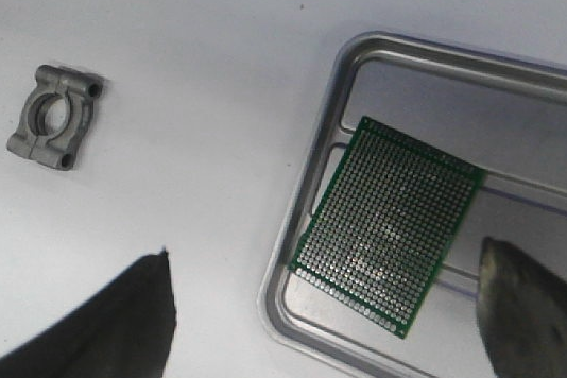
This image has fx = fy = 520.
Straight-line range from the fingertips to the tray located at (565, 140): 5.3 in.
